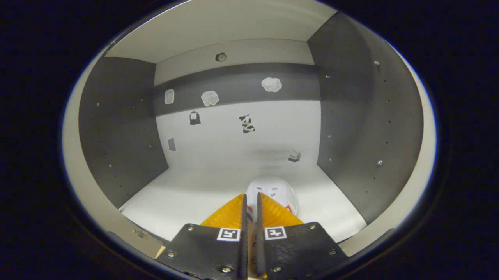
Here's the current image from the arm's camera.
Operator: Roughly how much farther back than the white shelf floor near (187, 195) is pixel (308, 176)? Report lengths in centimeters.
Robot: Approximately 4.7 centimeters.
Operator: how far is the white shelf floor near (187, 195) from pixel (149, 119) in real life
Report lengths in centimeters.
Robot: I'd say 27.3 centimeters.
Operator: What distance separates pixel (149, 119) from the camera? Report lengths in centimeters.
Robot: I'd estimate 28.0 centimeters.
